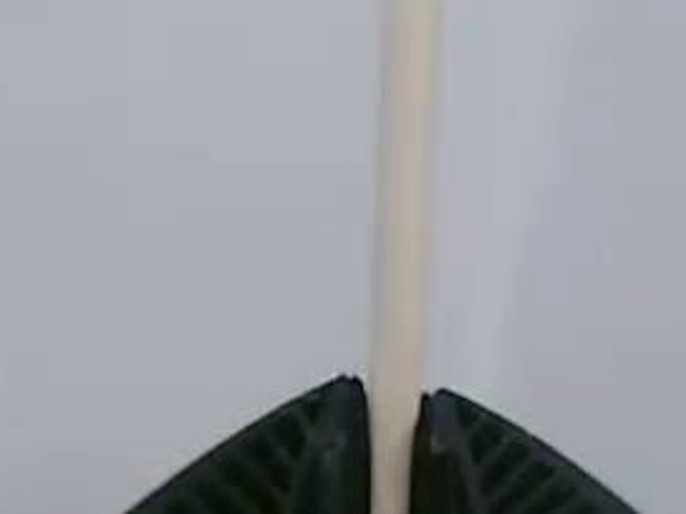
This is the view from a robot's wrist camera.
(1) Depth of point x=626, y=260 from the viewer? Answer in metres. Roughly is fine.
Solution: Point x=626, y=260 sits 0.51 m from the camera.
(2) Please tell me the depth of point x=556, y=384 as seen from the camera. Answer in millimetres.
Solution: Seen from the camera, point x=556, y=384 lies at a depth of 563 mm.
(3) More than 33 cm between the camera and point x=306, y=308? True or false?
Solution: true
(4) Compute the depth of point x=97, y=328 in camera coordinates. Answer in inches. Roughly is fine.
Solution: From the lens, point x=97, y=328 is about 20 in away.
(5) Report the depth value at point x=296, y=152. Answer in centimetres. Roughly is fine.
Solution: Relative to the camera, point x=296, y=152 sits at a depth of 50 cm.
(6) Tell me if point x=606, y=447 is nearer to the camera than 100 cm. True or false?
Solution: true
